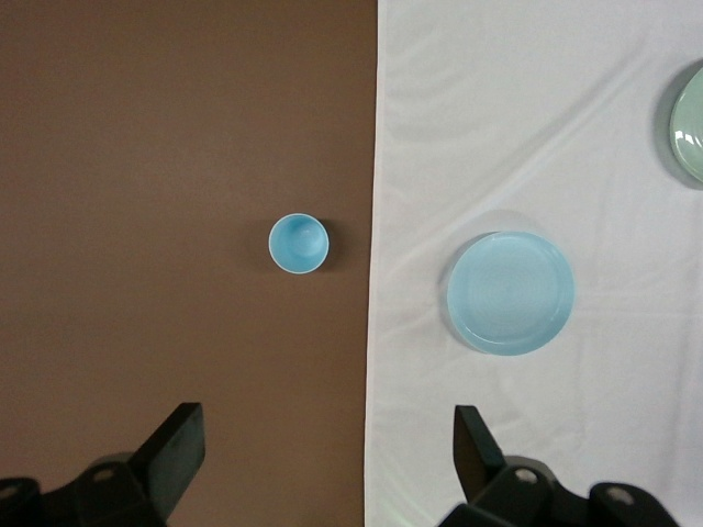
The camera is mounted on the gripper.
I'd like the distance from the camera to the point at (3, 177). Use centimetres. about 61.2 cm
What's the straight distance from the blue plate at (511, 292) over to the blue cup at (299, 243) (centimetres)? about 31.8 cm
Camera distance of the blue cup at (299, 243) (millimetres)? about 620 mm
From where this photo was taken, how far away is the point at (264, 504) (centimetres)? about 67.7 cm
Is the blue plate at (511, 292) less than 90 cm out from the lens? yes
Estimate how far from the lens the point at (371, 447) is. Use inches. about 26.2 in
